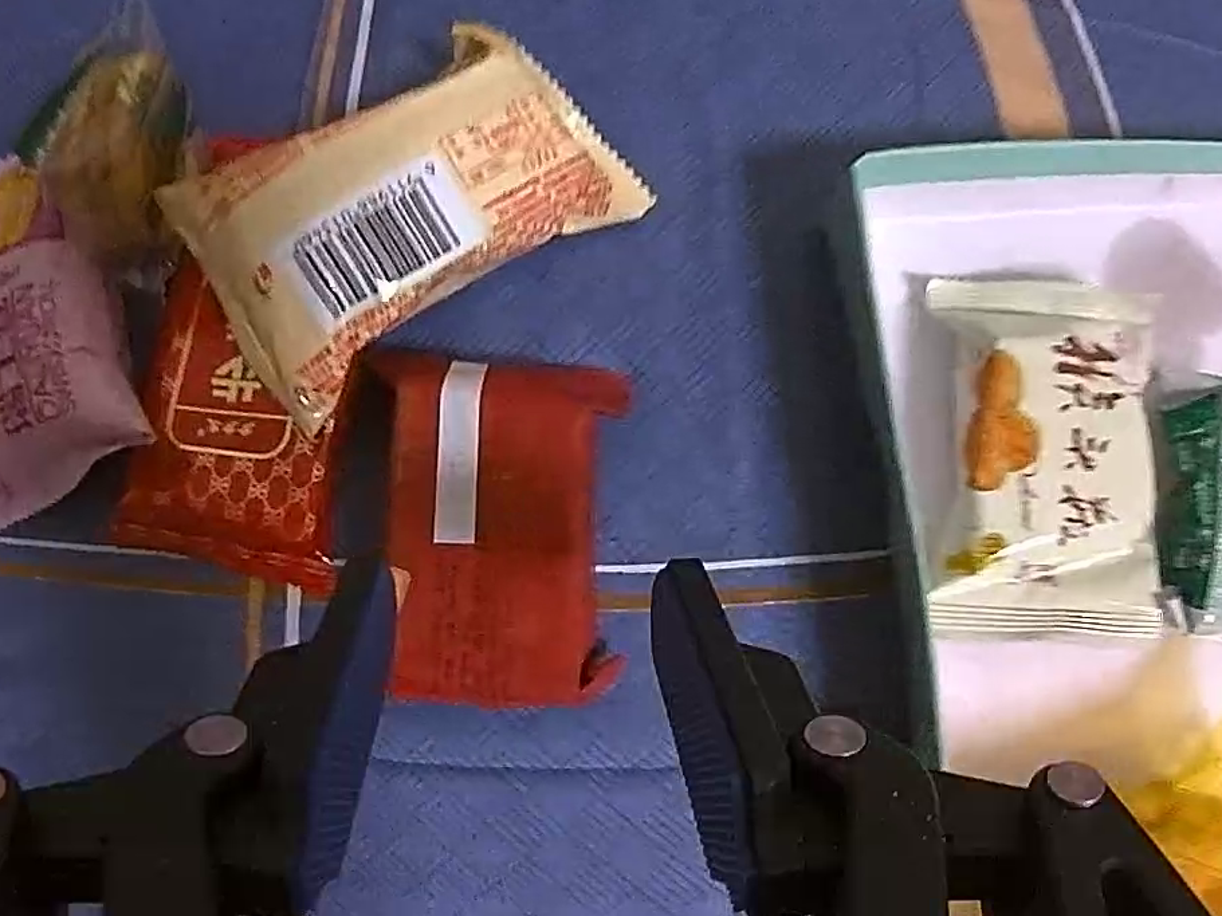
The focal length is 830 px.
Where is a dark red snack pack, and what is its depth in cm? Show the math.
Pixel: (496, 444)
Endpoints: (491, 706), (500, 364)
Span in pixels = √((500 − 491)² + (706 − 364)²) = 342 px
Physical span ≈ 7.0 cm
Depth = focal length × physical span ÷ span in pixels = 830 × 7.0 ÷ 342 = 17.0 cm
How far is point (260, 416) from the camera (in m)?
0.185
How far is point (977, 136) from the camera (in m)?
0.207
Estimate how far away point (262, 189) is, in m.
0.165
